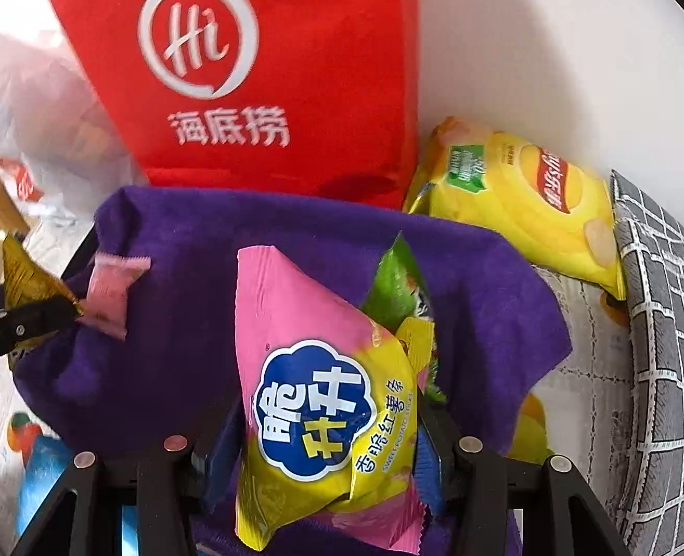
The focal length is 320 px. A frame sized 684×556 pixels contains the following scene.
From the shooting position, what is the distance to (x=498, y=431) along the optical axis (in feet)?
0.404

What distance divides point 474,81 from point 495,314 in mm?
195

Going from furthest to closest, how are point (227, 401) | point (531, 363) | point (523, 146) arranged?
point (523, 146)
point (531, 363)
point (227, 401)

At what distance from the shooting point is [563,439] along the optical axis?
0.140m

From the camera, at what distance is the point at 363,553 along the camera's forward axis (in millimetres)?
111

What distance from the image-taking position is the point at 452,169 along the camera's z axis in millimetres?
198

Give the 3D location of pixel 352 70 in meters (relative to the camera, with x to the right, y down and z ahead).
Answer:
(0.006, -0.098, 0.128)

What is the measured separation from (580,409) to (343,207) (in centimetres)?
20.2

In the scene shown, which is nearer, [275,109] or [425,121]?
[275,109]

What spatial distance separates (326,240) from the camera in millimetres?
220

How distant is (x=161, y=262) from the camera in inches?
9.08

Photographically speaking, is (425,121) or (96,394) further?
(425,121)

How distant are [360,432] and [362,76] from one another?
0.479ft

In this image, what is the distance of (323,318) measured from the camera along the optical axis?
9.3 cm

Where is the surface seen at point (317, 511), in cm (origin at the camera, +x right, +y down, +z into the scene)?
(-0.6, 6.6, 7.3)

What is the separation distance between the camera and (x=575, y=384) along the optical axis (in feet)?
0.515

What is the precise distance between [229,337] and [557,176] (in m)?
0.265

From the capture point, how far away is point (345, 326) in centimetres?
9.3

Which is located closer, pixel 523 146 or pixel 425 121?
pixel 523 146

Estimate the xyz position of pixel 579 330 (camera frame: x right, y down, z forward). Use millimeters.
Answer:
(166, 33, 176)

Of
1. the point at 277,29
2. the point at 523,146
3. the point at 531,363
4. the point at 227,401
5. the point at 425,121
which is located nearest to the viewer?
the point at 227,401

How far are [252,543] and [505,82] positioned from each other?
0.328m

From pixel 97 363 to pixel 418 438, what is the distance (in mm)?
234
